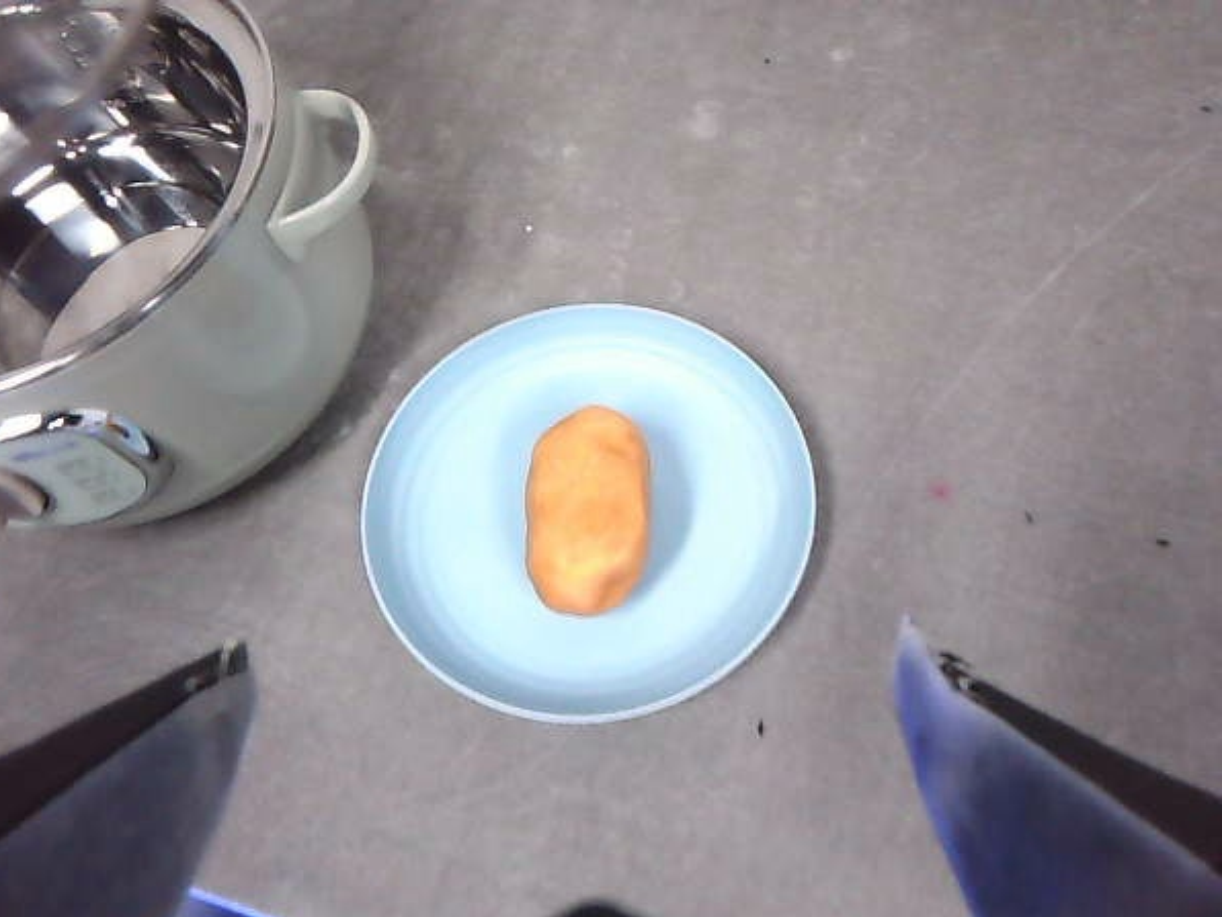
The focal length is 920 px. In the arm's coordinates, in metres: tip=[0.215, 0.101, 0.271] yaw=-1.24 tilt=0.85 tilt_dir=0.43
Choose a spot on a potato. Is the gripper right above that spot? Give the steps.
Potato: pixel (591, 509)
Where the gripper would land: (646, 860)
Gap right in the image ≈ -0.016 m
Gap up in the image ≈ 0.122 m
Image right, in the arm's axes = (cos(yaw), sin(yaw)) = (cos(-1.24), sin(-1.24)) = (0.325, -0.946)
Image up, in the arm's axes = (-sin(yaw), cos(yaw)) = (0.946, 0.325)
Move = gap right · image right + gap up · image up = -0.016 · (0.325, -0.946) + 0.122 · (0.946, 0.325) = (0.110, 0.055) m
Target = tip + move = (0.215, 0.101) + (0.110, 0.055) = (0.325, 0.156) m
Length of the move = √(0.110² + 0.055²) = 0.123 m
Lined up (within 0.02 m)? 0.123 ≥ 0.02, so no
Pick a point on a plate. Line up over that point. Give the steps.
Plate: pixel (730, 431)
Where the gripper would land: (646, 860)
Gap right in the image ≈ 0.043 m
Gap up in the image ≈ 0.182 m
Image right, in the arm's axes = (cos(yaw), sin(yaw)) = (cos(-1.24), sin(-1.24)) = (0.325, -0.946)
Image up, in the arm's axes = (-sin(yaw), cos(yaw)) = (0.946, 0.325)
Move = gap right · image right + gap up · image up = 0.043 · (0.325, -0.946) + 0.182 · (0.946, 0.325) = (0.186, 0.018) m
Target = tip + move = (0.215, 0.101) + (0.186, 0.018) = (0.401, 0.119) m
Length of the move = √(0.186² + 0.018²) = 0.187 m
Lined up before the move (within 0.02 m)? 0.187 ≥ 0.02, so no
